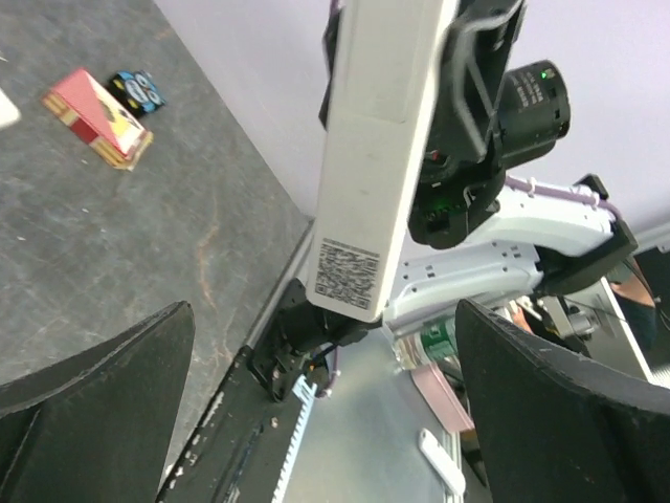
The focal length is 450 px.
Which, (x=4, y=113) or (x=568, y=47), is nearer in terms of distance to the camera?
(x=4, y=113)

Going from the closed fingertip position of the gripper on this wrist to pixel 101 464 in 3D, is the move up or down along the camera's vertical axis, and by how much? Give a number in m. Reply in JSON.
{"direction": "down", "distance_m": 0.023}

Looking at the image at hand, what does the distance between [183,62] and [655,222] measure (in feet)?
2.694

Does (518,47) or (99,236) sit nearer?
(99,236)

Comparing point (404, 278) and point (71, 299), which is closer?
point (71, 299)

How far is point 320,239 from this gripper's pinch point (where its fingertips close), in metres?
0.045

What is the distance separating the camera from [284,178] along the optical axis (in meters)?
0.827

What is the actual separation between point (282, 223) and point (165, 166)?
0.769 ft

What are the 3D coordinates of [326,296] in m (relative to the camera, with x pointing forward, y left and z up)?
(0.199, 0.004, -0.020)

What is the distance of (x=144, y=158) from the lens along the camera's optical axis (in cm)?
52.4

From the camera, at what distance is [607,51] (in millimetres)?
667

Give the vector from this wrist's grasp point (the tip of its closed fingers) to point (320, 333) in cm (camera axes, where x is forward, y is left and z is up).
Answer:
(41.0, 1.4, -8.3)

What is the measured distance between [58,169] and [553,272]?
53.2cm

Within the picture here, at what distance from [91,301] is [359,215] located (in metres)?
0.310

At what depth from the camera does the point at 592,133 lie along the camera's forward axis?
0.722 m

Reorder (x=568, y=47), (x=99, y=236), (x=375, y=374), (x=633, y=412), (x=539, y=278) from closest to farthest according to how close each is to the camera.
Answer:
(x=633, y=412) → (x=99, y=236) → (x=539, y=278) → (x=568, y=47) → (x=375, y=374)

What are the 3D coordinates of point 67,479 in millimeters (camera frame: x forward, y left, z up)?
(76, 46, -39)

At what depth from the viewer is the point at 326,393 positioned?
62.6cm

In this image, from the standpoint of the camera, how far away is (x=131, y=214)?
0.467 metres

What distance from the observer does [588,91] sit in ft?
2.279

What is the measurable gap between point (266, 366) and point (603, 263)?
40.1cm

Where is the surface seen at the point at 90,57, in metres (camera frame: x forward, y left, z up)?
(0.515, 0.283, 0.225)

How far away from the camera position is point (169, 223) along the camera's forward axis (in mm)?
511

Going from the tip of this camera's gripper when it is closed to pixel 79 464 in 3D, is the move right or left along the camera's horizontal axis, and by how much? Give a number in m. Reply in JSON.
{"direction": "left", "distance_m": 0.042}

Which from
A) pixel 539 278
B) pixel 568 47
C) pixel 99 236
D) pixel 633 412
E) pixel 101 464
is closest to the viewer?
pixel 633 412

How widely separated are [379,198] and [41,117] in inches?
15.84

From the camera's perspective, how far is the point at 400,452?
0.753 metres
